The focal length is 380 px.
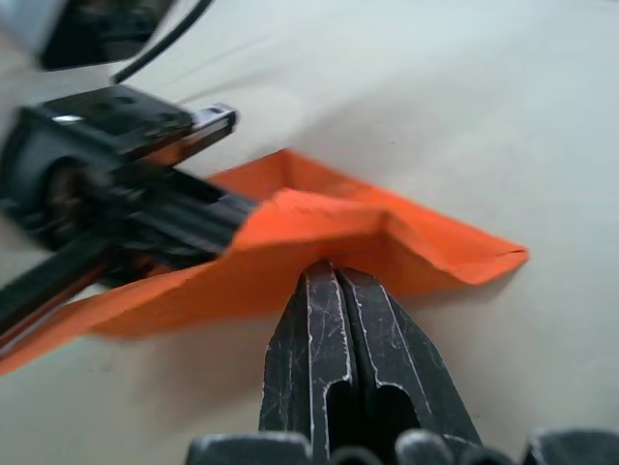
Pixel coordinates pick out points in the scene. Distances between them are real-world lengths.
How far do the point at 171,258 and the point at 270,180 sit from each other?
0.229 ft

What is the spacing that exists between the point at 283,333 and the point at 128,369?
8.0cm

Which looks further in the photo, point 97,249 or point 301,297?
point 97,249

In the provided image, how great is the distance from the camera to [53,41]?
0.102 meters

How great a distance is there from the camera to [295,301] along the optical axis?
7.6 cm

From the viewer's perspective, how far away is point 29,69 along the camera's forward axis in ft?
0.351

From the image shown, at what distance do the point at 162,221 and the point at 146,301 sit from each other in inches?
0.87

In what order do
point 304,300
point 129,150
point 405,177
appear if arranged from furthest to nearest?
1. point 405,177
2. point 129,150
3. point 304,300

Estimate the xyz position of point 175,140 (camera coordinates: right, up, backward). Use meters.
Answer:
(-0.042, 0.028, -0.118)

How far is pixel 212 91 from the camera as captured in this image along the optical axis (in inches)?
9.06

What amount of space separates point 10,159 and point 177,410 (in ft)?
0.283

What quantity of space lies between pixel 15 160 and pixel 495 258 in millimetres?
143

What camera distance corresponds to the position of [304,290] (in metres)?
0.076

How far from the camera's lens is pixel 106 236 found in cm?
10.5

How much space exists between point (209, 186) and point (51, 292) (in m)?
0.050

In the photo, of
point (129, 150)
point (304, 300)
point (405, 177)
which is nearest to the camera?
point (304, 300)

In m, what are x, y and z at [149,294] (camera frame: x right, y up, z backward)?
(-0.042, -0.017, -0.099)

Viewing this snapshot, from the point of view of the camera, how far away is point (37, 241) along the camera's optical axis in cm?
10.9

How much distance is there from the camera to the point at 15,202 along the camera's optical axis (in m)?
0.106

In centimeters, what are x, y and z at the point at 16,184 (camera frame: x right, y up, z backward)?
(-8.3, 1.3, -10.5)

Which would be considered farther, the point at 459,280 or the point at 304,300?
the point at 459,280

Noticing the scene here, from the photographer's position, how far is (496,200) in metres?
0.127
